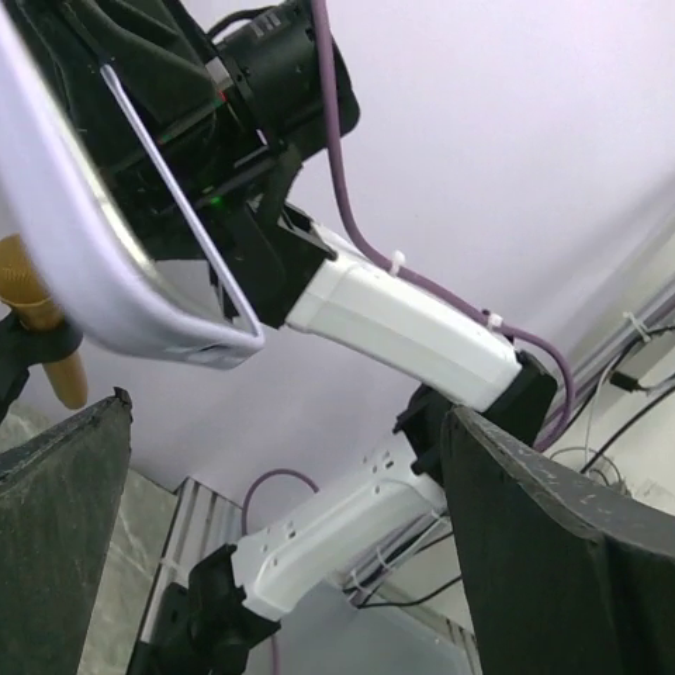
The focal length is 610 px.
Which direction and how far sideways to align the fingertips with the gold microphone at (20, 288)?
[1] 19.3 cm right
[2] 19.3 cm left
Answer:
[2]
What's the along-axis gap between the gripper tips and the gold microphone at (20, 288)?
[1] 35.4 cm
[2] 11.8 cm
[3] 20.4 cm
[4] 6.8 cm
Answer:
[3]
